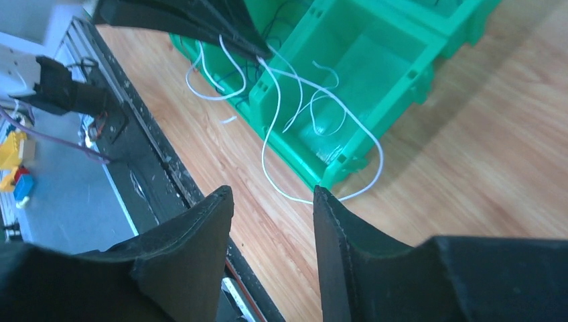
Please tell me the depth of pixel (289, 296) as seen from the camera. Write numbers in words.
Thirty-five centimetres.
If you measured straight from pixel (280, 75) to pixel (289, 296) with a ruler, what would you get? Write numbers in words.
Twenty-six centimetres.
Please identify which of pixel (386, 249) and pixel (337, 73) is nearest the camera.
Pixel (386, 249).
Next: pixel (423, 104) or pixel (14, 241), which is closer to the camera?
Pixel (423, 104).
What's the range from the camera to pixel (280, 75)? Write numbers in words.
Twenty-nine centimetres.
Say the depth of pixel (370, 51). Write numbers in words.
Thirty-three centimetres.
